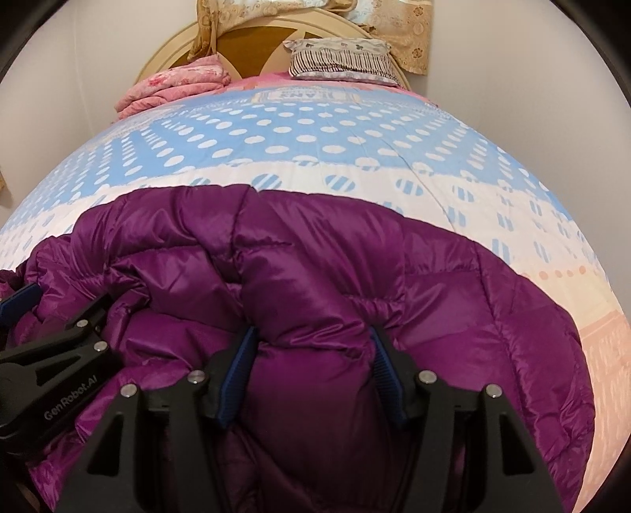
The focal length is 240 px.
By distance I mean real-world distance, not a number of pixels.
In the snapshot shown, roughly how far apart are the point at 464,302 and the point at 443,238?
0.152 ft

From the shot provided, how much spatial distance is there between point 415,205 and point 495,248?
0.09 m

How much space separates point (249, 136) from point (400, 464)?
0.38 meters

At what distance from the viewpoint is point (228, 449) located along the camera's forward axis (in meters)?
0.07

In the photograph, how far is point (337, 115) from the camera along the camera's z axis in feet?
1.28

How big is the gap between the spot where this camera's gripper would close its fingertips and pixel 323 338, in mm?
36

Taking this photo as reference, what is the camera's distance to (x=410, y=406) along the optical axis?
6.3 cm

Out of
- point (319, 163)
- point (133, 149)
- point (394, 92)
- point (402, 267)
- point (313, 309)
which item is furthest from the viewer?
point (394, 92)

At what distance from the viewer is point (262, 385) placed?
87 millimetres

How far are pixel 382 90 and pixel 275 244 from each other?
3.115 feet

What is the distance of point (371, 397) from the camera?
83 millimetres

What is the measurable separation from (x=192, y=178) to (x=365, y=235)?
8.18 inches

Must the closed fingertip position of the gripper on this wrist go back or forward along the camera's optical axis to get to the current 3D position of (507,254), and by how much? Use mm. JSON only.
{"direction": "forward", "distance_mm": 32}

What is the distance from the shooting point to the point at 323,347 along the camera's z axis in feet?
0.31

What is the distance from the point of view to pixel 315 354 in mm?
94

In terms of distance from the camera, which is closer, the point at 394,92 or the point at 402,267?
the point at 402,267

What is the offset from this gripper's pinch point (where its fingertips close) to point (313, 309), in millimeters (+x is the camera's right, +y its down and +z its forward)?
(1, -21, -34)

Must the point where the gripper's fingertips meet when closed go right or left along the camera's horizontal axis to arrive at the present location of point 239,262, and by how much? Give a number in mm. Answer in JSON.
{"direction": "left", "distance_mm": 30}

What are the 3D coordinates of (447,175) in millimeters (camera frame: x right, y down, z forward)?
(172, -116, 247)

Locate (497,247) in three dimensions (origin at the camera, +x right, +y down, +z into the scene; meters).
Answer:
(0.168, -0.020, 0.167)

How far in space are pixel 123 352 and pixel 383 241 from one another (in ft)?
0.47

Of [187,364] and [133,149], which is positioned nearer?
[187,364]

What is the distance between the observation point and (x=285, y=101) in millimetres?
476

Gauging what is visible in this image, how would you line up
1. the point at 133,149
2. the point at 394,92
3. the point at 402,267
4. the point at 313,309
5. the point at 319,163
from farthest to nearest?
the point at 394,92 > the point at 133,149 > the point at 319,163 > the point at 402,267 > the point at 313,309

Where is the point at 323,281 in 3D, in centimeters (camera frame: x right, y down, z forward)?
(0.6, 0.5, 9.9)

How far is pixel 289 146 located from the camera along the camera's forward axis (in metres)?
0.28

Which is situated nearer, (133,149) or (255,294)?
(255,294)
